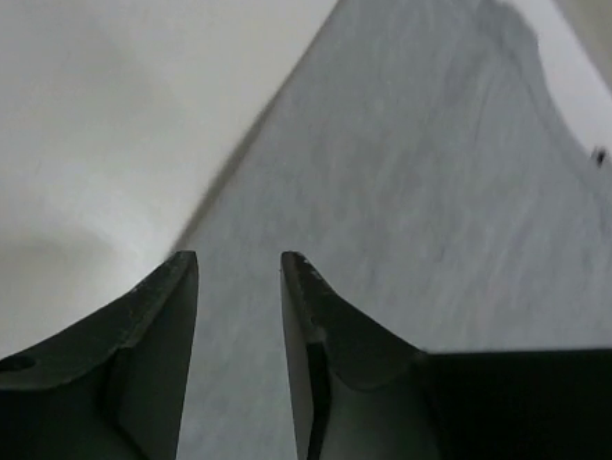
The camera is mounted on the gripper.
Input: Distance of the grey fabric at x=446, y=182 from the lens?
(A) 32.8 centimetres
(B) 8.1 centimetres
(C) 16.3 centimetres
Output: A
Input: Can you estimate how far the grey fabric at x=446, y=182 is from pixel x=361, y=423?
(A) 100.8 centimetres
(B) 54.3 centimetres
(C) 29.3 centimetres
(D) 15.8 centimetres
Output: C
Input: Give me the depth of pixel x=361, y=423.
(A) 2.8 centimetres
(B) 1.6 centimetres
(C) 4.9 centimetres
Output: C
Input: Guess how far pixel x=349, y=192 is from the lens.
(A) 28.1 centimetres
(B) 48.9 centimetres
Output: A
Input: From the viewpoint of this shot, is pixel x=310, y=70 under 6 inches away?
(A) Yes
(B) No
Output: B
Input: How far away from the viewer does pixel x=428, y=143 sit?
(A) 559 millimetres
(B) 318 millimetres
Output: B
